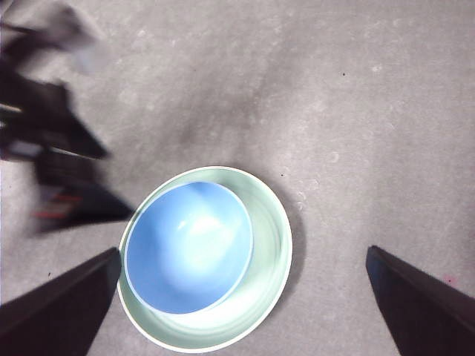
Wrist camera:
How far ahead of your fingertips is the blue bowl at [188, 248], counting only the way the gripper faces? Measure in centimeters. It's 23.3 cm.
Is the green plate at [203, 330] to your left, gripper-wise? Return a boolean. True
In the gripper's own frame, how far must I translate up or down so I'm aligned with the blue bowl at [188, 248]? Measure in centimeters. Move 15.0 cm down.
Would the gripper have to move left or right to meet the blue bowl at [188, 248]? The blue bowl at [188, 248]? left.
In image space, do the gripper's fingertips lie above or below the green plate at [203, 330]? In the 2D image, the gripper's fingertips are above the green plate at [203, 330].
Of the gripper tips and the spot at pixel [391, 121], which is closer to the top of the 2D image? The spot at pixel [391, 121] is nearer the top of the 2D image than the gripper tips.
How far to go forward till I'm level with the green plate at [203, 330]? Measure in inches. That'd be 6.5 in.
